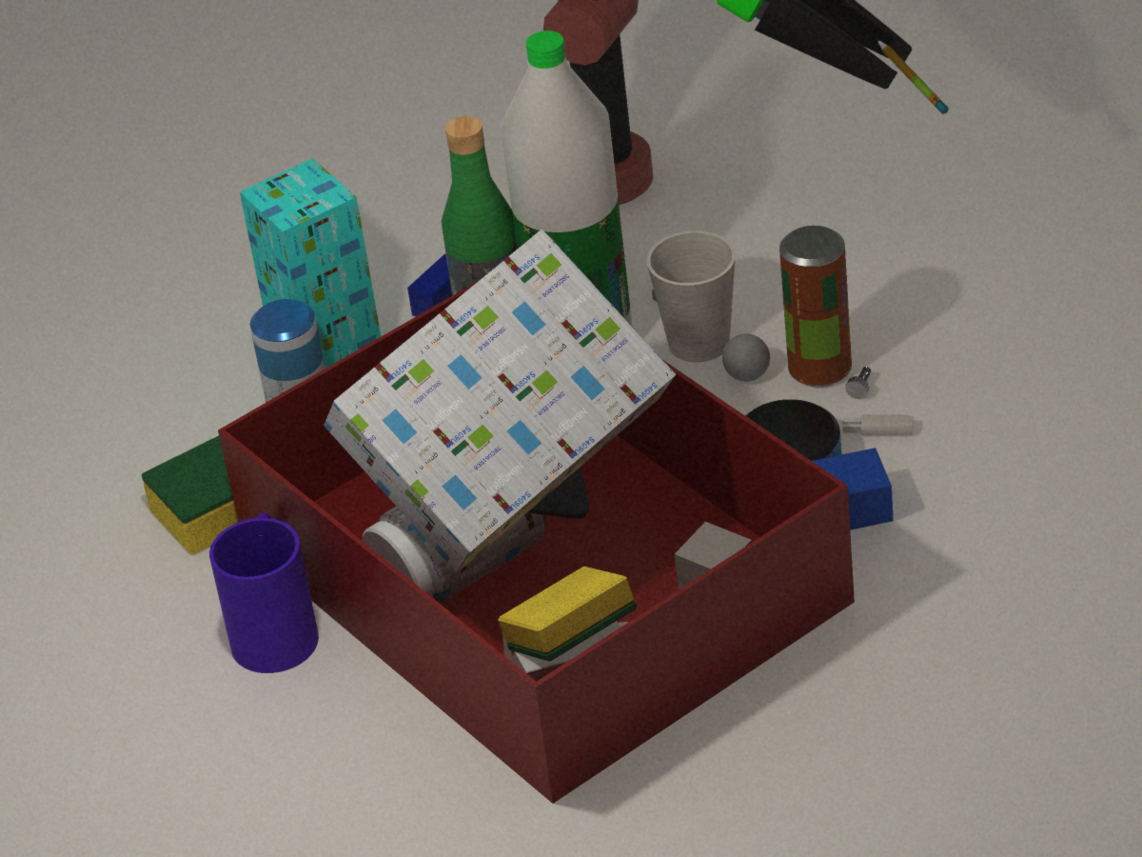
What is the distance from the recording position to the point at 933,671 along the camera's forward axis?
246.9cm

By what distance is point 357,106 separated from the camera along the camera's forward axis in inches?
122.64

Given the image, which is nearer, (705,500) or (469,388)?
(469,388)

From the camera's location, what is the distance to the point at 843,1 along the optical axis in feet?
9.093

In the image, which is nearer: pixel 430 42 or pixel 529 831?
pixel 529 831

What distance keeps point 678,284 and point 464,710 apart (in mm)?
449

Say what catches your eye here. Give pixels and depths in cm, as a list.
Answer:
- ball [746, 357]: 272.1 cm
- box [498, 400]: 246.1 cm

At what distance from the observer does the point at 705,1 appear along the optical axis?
10.473 feet

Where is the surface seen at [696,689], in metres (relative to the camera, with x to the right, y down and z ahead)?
(0.093, 0.195, 2.454)

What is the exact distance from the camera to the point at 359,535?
2.646 meters

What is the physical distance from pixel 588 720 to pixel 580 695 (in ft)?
0.095

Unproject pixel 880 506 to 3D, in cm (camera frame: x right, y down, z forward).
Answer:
(24.3, 6.1, 258.7)

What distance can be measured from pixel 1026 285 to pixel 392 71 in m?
0.692

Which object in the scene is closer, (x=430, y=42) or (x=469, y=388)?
(x=469, y=388)

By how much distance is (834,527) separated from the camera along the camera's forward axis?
2.471 metres

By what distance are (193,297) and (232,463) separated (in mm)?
360

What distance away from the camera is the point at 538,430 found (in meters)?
2.460

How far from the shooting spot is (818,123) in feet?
9.907
